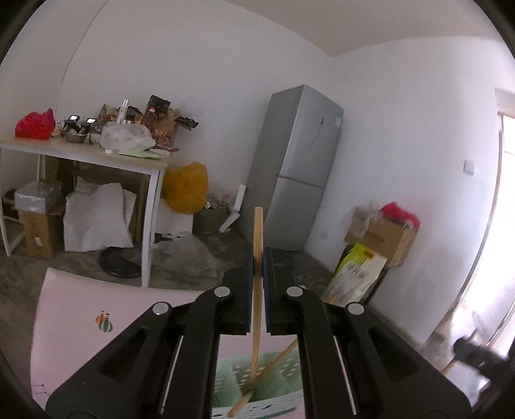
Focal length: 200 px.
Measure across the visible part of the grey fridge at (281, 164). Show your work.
Physical size ~ 80.8 cm
Edges: (253, 156), (327, 178)
Size in the image = sqrt((327 - 253)**2 + (178 - 156)**2) = 77 px
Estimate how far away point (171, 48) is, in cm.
144.1
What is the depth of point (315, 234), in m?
2.098
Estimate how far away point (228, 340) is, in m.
0.330
